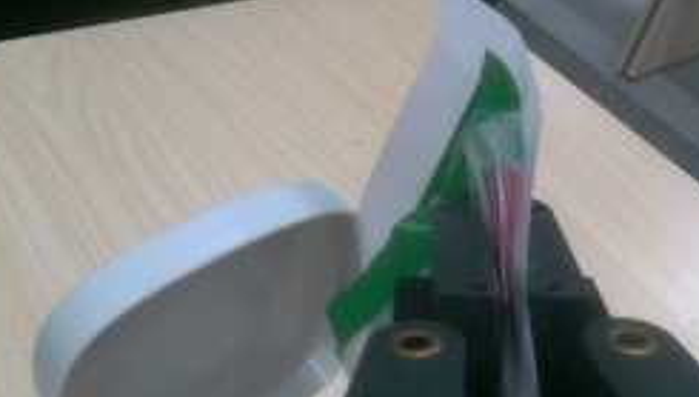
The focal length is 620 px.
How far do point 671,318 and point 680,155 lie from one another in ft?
4.346

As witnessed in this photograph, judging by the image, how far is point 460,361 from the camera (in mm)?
68

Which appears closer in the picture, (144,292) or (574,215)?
(144,292)

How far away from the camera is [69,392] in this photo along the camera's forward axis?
4.50 inches

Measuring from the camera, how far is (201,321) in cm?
13.0

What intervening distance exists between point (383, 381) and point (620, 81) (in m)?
1.816

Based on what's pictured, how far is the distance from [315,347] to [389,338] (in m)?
0.098

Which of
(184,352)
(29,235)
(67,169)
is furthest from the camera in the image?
(67,169)

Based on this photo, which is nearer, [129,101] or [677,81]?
[129,101]

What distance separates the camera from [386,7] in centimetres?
54.6

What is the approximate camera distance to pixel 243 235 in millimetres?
119

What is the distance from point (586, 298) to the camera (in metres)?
0.078

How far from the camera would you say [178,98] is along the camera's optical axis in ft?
1.408

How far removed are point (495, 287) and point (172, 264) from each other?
0.059 metres

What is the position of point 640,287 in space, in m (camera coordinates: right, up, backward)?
(0.179, -0.054, -0.360)

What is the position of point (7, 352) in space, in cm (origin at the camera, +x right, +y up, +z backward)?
(-15.1, -6.9, -29.6)

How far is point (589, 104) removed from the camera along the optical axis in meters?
0.490

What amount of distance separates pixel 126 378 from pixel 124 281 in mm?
27

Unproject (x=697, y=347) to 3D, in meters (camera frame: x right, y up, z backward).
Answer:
(0.200, -0.086, -0.333)

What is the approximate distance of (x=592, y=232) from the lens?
15.31 inches

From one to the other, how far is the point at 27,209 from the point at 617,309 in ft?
1.090

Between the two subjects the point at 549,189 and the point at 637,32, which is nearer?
the point at 549,189

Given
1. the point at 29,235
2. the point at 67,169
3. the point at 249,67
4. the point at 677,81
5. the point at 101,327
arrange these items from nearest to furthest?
the point at 101,327, the point at 29,235, the point at 67,169, the point at 249,67, the point at 677,81
